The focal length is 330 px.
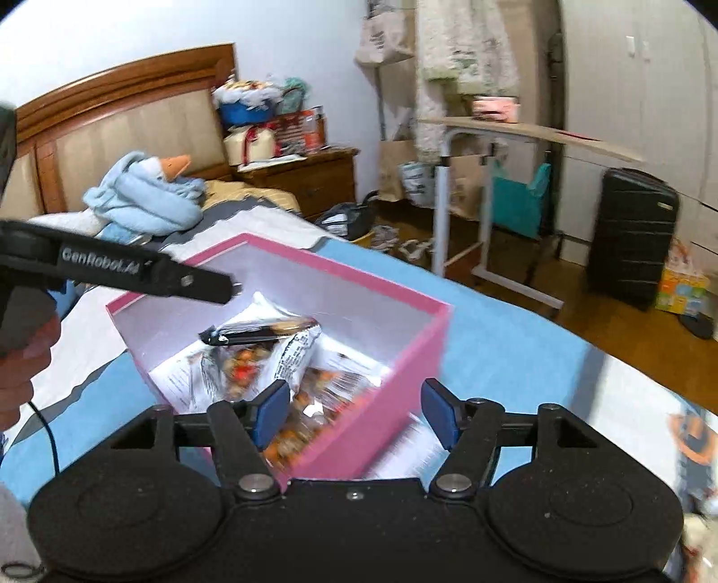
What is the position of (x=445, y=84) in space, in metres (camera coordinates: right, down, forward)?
(0.341, -0.844, 1.019)

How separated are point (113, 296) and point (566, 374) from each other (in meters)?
0.76

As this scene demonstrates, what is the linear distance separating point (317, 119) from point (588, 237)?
126.0 centimetres

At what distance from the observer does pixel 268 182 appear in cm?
101.8

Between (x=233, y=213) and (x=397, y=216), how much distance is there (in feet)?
3.64

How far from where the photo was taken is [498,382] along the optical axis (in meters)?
0.32

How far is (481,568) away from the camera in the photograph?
0.118 ft

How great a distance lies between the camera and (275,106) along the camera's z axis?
1079 millimetres

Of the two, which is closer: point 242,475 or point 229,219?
point 242,475

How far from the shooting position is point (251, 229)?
735mm

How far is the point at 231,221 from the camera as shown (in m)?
0.79

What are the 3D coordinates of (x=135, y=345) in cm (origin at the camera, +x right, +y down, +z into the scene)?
(-25.6, 4.2, 33.3)

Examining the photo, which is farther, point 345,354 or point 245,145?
point 245,145

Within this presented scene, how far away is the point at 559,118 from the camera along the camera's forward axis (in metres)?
1.17

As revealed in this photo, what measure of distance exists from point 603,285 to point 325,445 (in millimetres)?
1403

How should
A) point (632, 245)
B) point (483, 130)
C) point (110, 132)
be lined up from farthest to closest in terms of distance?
point (632, 245) > point (110, 132) > point (483, 130)

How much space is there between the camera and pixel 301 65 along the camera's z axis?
3.861 feet

